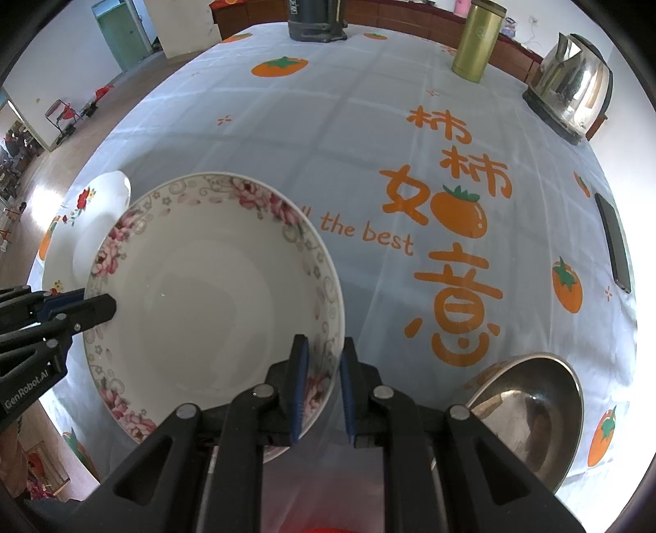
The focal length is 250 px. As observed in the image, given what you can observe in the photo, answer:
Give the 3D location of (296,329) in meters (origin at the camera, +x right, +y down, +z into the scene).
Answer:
(-0.013, 0.027, 0.136)

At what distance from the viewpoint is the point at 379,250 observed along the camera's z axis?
0.18 metres

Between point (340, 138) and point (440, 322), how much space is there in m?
0.19

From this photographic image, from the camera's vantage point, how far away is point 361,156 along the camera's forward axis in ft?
0.68

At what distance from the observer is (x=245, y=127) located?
23.1cm

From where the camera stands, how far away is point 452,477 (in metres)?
0.04

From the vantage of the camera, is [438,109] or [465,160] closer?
[465,160]

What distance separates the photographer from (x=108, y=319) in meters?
0.13

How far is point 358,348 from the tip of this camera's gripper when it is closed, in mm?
37

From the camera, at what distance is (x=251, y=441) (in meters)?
0.05

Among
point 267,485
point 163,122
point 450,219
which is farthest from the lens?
point 163,122

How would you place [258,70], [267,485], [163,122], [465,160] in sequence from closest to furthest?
[267,485] < [465,160] < [163,122] < [258,70]

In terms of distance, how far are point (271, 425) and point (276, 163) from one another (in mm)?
210

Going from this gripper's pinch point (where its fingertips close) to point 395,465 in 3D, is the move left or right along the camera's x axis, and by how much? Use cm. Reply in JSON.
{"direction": "right", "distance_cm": 1.7}

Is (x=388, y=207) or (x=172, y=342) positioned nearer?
(x=172, y=342)

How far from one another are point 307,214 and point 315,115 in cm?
13.5

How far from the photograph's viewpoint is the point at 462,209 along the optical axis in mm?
187

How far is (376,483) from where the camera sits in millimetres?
126

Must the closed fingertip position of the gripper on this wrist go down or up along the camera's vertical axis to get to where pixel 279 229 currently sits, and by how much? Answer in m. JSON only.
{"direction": "up", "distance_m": 0.065}

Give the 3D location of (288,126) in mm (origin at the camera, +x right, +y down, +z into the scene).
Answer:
(-34, -163, 227)

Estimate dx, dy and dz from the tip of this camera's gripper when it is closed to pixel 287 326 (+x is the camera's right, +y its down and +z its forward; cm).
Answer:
(-2.0, -1.1, 1.0)

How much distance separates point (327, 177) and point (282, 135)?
76mm

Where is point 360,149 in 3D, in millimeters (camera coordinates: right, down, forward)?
(37, -123, 211)

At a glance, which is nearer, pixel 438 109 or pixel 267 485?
pixel 267 485

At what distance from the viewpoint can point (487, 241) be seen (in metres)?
0.18

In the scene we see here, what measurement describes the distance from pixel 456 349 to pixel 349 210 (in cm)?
13.1

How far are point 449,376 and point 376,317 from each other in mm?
67
